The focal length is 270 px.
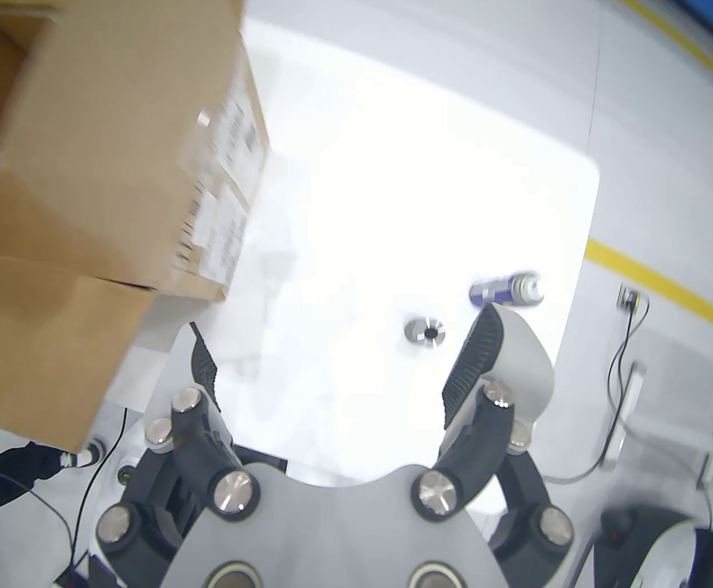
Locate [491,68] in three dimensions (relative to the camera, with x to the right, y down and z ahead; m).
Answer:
(0.590, -0.985, 1.152)

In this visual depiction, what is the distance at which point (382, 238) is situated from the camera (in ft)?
1.314

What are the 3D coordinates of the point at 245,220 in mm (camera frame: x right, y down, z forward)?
(-153, -95, 368)

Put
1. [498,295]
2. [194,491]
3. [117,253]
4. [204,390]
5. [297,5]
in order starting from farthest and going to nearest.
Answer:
[297,5], [498,295], [117,253], [204,390], [194,491]

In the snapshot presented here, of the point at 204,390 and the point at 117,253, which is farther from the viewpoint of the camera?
the point at 117,253

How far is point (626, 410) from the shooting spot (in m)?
1.095

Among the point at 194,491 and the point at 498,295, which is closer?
the point at 194,491

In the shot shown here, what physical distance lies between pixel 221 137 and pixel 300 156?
15.9 cm

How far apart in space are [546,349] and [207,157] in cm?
51.0

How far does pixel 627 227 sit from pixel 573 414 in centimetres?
87.3

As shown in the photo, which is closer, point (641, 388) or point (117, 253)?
point (117, 253)

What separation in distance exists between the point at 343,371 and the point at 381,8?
5.030ft

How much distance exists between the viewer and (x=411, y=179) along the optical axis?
410 mm

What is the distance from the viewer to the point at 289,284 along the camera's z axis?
1.255 ft

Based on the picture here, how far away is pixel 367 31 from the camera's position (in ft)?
3.587

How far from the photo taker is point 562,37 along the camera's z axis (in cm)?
123.0

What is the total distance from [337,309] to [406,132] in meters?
0.289

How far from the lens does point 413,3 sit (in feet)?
3.702

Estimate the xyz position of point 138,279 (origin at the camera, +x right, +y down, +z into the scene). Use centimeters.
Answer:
(-16.1, -0.9, 19.4)

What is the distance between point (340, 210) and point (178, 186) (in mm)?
223

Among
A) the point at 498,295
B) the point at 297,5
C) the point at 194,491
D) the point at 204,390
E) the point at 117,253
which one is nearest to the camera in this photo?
the point at 194,491

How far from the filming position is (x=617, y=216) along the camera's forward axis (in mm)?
1190

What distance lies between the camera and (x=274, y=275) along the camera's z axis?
38.1 cm
